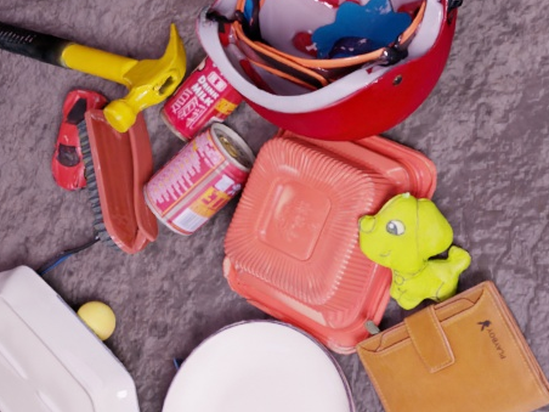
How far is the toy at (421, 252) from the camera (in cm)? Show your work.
Edge pixels: (386, 202), (450, 297)
True span across the line of sight ≈ 9.3 cm
Span in the image = √((450 − 386)² + (297 − 202)²) = 115 px
Focal length ≈ 1110 px
Depth = focal length × true span / span in the image = 1110 × 9.3 / 115 = 89.8 cm
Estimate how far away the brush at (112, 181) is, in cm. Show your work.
Edge pixels: (100, 110), (123, 251)
True span across the line of sight ≈ 14.0 cm
Span in the image = √((123 − 100)² + (251 − 110)²) = 143 px
Depth = focal length × true span / span in the image = 1110 × 14.0 / 143 = 108.7 cm
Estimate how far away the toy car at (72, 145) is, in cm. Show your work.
Edge pixels: (89, 89), (63, 189)
True span across the line of sight ≈ 10.7 cm
Span in the image = √((89 − 63)² + (189 − 89)²) = 103 px
Depth = focal length × true span / span in the image = 1110 × 10.7 / 103 = 115.3 cm
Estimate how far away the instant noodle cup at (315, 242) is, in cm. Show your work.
Edge pixels: (379, 135), (301, 329)
True span across the line of sight ≈ 18.0 cm
Span in the image = √((379 − 301)² + (329 − 135)²) = 209 px
Depth = focal length × true span / span in the image = 1110 × 18.0 / 209 = 95.6 cm
